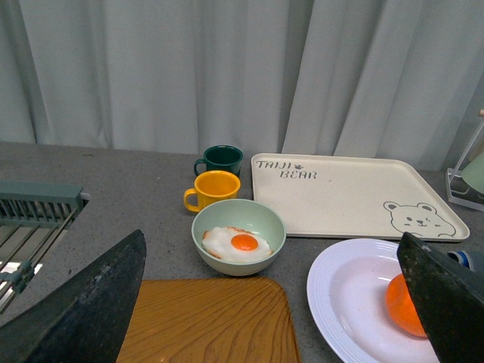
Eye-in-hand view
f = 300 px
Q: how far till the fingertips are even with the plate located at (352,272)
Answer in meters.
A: 0.232m
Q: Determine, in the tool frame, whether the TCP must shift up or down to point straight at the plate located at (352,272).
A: down
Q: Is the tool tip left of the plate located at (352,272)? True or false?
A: true
